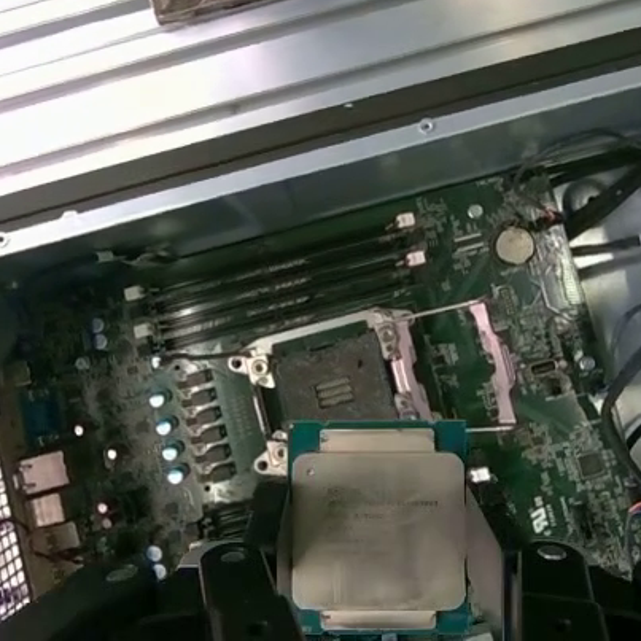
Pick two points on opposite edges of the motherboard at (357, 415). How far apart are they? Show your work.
Physical span ≈ 30.4 cm
Edges: (17, 485), (600, 366)
Span in the image = sqrt((600 - 17)^2 + (485 - 366)^2) = 595 px
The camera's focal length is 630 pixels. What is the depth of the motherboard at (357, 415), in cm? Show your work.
Distance = focal length * physical span / span in the image = 630 * 30.4 / 595 = 32.2 cm
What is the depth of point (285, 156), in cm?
19.7
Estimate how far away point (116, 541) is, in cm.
33.2
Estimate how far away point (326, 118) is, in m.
0.20
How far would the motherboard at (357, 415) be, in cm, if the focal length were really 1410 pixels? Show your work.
Distance = focal length * physical span / span in the image = 1410 * 30.4 / 595 = 72.0 cm
